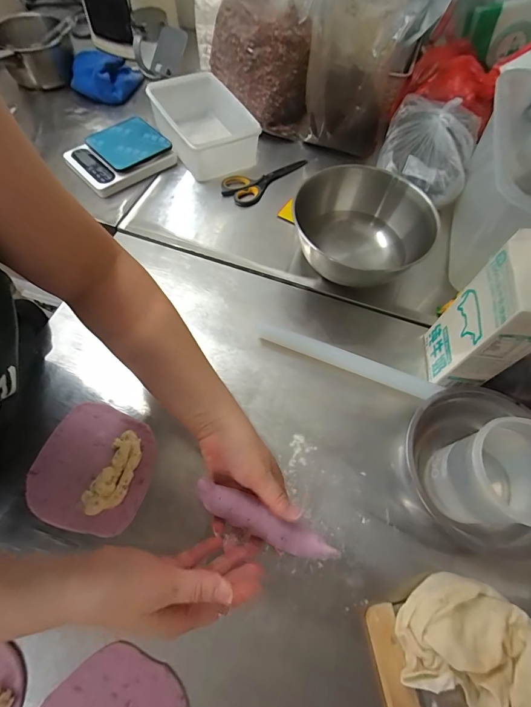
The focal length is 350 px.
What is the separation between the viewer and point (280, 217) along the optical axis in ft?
2.132

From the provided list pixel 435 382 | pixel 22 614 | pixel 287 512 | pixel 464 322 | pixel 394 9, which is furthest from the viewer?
pixel 394 9

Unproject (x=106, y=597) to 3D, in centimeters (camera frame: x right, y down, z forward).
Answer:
(-11.1, 16.9, 24.4)

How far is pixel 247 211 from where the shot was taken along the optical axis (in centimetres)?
65.6

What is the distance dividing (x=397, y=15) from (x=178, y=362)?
64.8 centimetres

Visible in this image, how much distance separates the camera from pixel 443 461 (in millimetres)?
398

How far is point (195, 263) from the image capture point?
59.7 centimetres

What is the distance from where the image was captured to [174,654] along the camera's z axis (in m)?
0.356

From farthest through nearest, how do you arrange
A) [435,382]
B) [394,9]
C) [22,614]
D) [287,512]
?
1. [394,9]
2. [435,382]
3. [287,512]
4. [22,614]

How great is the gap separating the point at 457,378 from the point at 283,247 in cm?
34.5

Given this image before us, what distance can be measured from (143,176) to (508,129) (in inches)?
26.13

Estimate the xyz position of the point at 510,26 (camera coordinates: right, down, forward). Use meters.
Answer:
(0.464, -0.618, 0.664)

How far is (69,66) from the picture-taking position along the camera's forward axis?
770 mm

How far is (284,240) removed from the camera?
0.622 metres

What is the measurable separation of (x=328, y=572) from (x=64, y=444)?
14.06 inches

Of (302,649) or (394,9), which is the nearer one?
(302,649)

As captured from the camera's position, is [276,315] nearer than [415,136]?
Yes

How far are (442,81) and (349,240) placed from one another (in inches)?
16.26

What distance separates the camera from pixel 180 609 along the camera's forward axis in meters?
0.262

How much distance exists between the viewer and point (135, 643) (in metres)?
0.360

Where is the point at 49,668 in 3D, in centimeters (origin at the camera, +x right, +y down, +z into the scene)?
(-21.2, 31.0, 34.5)

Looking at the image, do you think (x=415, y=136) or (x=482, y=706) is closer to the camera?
(x=482, y=706)

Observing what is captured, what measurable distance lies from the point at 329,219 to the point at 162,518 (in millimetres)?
526
